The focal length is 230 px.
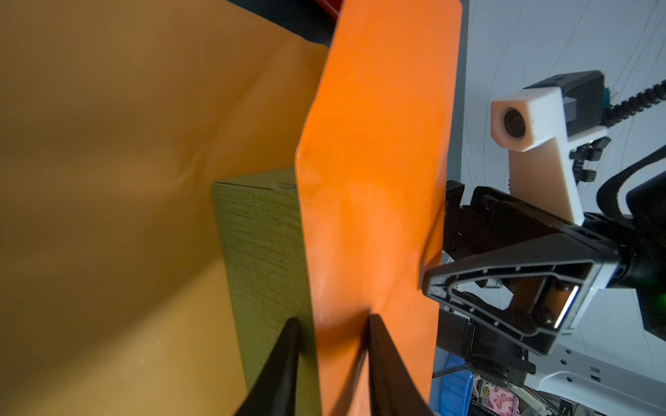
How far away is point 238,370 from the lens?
133 millimetres

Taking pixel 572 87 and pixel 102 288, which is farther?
pixel 572 87

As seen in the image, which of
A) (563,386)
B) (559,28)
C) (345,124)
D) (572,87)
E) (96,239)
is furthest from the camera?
(559,28)

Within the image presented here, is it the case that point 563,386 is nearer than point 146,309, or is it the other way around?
point 146,309

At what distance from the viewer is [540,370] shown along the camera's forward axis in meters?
0.32

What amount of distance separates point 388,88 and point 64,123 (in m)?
0.10

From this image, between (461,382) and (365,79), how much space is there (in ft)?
2.43

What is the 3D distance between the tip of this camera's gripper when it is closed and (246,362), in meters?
0.07

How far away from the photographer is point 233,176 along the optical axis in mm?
120

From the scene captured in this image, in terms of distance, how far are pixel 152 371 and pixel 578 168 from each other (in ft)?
0.83

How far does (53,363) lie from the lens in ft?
0.26

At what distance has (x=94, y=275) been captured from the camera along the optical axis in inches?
3.31

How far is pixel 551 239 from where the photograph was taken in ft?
0.45

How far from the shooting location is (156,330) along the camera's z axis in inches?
3.96

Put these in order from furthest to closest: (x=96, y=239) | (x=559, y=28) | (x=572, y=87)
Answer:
(x=559, y=28) > (x=572, y=87) > (x=96, y=239)

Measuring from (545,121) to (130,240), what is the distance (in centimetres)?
21.1

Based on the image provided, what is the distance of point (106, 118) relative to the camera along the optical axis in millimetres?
82

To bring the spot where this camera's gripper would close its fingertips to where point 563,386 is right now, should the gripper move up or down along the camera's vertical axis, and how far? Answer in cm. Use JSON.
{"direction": "down", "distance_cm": 17.9}

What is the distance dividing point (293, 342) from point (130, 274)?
70 millimetres

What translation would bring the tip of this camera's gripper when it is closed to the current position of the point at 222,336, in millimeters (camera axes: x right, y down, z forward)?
(-57, 16, 30)

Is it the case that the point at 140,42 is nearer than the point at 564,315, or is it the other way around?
the point at 140,42

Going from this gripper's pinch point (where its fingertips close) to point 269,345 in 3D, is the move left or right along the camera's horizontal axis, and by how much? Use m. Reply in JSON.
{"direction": "left", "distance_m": 0.026}

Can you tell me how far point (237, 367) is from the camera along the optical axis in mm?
132

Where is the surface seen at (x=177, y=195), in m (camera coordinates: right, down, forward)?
(-0.067, -0.002, 0.102)

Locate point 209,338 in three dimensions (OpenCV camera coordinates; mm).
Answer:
(-62, 66, 119)

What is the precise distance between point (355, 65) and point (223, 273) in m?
0.11

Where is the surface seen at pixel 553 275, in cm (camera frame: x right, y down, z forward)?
(12.6, 4.0, 13.2)
